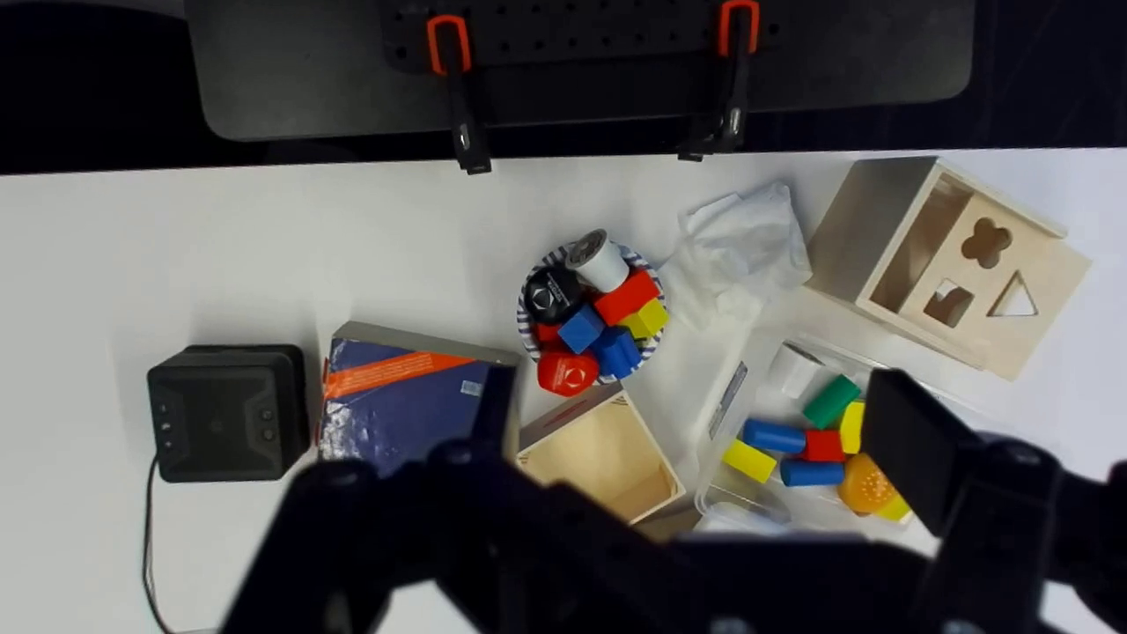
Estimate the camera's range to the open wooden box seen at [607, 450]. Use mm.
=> 721 mm.
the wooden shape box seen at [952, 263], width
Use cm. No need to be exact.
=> 14 cm, roughly.
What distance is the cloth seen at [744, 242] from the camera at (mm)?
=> The cloth seen at [744, 242] sits about 629 mm away.
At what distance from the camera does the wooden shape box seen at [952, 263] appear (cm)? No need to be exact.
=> About 57 cm from the camera.
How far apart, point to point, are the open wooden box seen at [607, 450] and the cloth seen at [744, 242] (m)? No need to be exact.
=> About 0.27 m apart.
